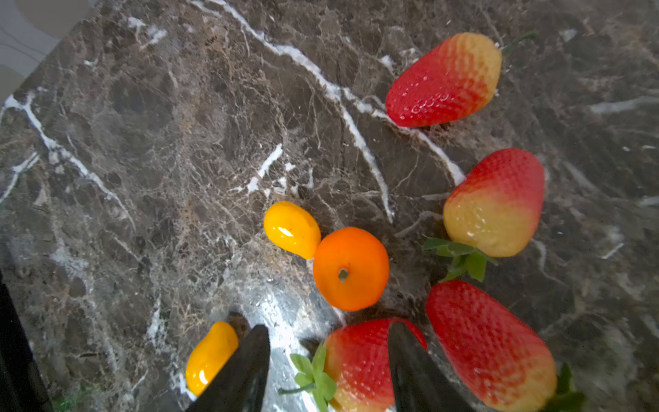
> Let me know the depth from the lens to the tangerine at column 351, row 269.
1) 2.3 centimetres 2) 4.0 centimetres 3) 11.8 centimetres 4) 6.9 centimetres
3) 11.8 centimetres
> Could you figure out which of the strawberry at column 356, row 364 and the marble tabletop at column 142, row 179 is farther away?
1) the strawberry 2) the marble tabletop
2) the marble tabletop
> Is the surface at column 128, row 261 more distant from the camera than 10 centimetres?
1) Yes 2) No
1) Yes
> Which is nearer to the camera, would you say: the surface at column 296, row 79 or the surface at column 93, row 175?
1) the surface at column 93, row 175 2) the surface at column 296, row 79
2) the surface at column 296, row 79
